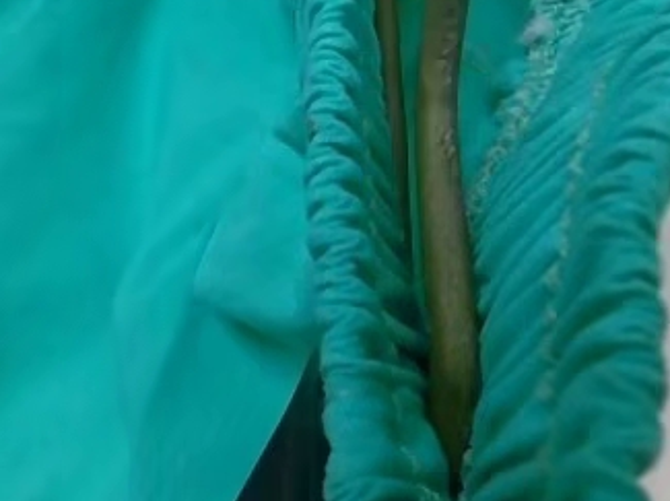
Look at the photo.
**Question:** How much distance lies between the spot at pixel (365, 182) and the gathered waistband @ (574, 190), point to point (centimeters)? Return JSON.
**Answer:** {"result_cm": 1.8}

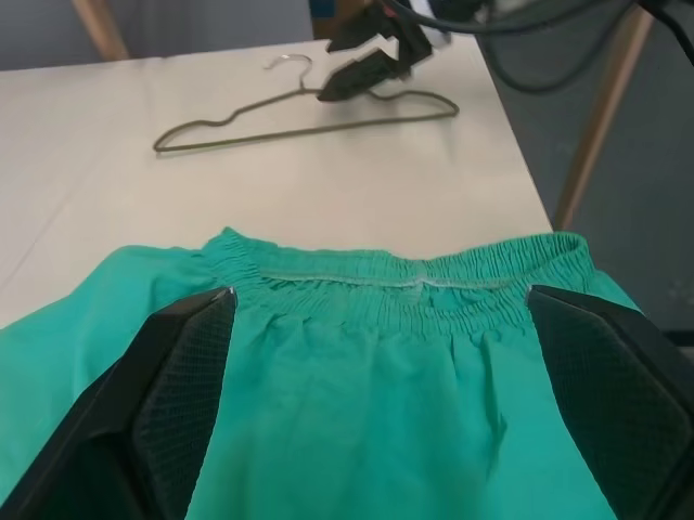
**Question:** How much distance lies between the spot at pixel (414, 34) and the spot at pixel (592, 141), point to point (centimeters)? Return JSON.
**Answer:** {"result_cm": 56.1}

